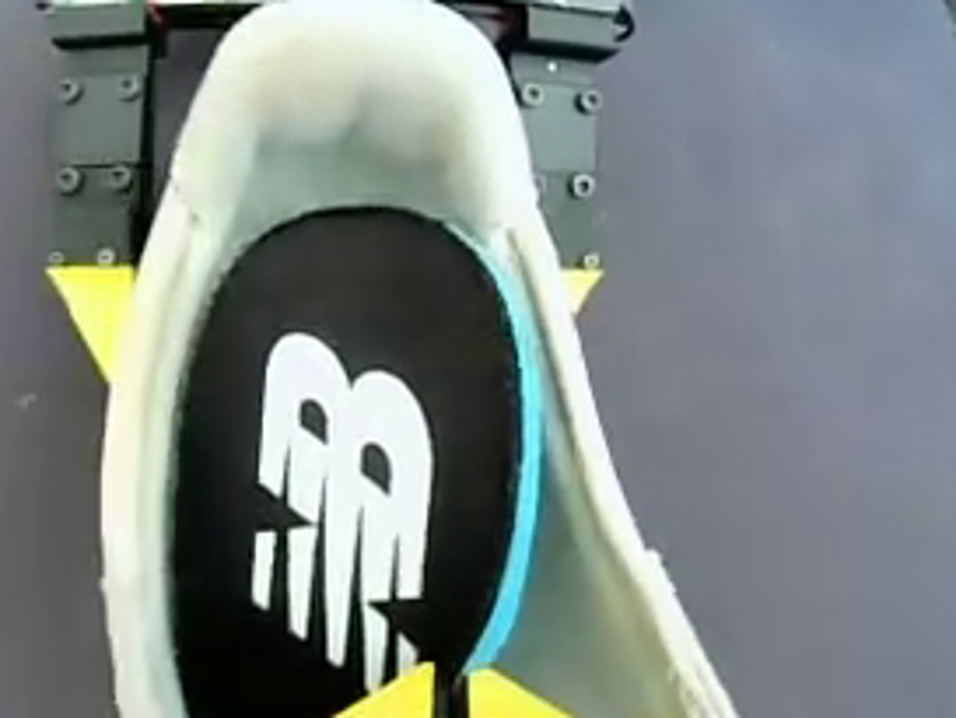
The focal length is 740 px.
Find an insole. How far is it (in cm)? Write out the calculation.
Location: (358, 429)
Edge pixels: (177, 482), (537, 506)
Size in the image = √((537 − 177)² + (506 − 482)²) = 361 px
True size ≈ 5.4 cm
Depth = focal length × true size / size in the image = 740 × 5.4 / 361 = 11.1 cm
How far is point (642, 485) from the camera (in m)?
0.208
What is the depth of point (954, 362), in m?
0.260
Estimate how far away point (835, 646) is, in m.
0.211
